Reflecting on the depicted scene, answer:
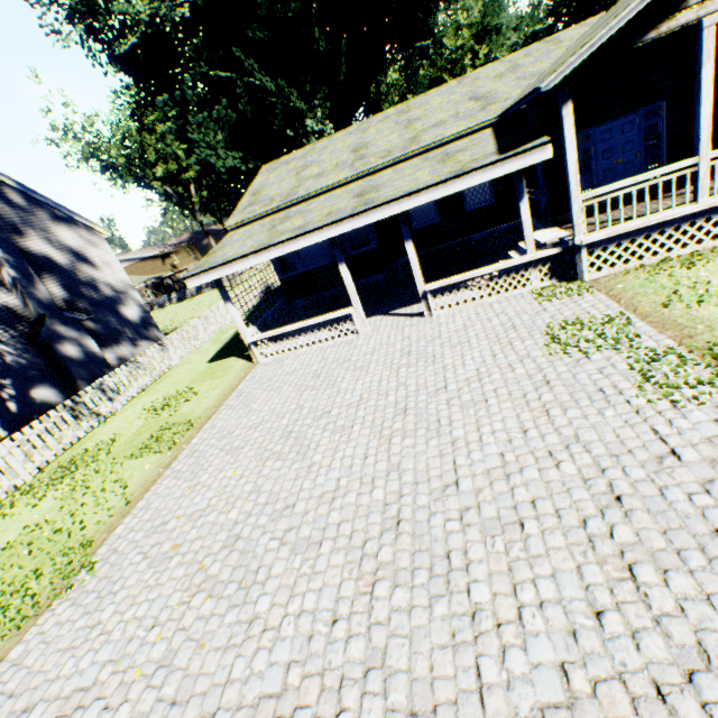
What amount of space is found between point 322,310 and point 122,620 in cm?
1169

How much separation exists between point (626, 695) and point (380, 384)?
234 inches

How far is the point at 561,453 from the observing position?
4711mm

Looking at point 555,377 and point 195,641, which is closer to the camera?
point 195,641

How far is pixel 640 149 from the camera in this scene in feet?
35.6

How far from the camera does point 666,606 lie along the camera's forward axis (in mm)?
2986

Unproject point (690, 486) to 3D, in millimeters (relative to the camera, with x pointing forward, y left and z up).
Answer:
(3779, -3490, -1340)

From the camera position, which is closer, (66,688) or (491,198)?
(66,688)

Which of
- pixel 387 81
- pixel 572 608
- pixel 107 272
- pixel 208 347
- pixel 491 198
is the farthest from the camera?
pixel 387 81

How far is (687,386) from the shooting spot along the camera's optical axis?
4.99 metres

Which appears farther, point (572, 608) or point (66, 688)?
point (66, 688)

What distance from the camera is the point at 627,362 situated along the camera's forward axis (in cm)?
575

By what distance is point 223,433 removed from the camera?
8586mm

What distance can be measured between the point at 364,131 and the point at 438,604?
56.5 ft

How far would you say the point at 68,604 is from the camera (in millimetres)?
5363

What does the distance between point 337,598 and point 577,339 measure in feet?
19.9

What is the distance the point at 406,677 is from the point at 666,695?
6.30 feet

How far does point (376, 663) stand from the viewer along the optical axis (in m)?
3.34

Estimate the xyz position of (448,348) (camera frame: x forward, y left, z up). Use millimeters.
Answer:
(8500, -2112, 252)

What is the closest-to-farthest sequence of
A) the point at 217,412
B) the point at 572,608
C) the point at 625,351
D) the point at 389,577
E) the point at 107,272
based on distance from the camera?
the point at 572,608, the point at 389,577, the point at 625,351, the point at 217,412, the point at 107,272

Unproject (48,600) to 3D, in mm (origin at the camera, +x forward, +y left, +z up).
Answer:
(5578, 4820, -3757)

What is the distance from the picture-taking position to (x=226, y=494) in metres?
6.43

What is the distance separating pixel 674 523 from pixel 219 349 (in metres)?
15.8
